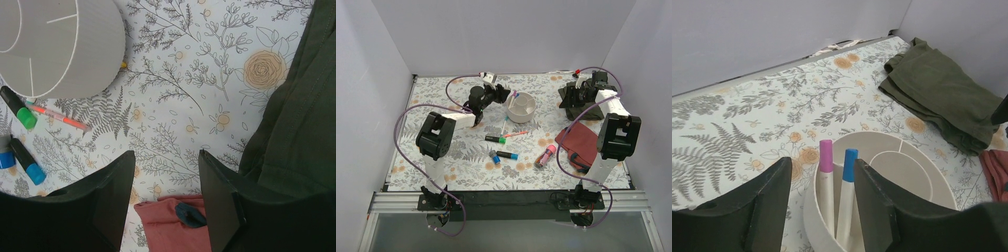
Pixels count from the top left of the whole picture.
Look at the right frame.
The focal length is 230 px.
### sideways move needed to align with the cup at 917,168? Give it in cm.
9.1 cm to the right

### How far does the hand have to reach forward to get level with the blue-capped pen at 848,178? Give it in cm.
2.6 cm

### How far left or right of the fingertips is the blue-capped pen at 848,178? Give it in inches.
0.9 in to the right

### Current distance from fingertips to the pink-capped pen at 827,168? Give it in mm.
70 mm

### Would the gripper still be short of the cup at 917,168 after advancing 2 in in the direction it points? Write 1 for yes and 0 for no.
0

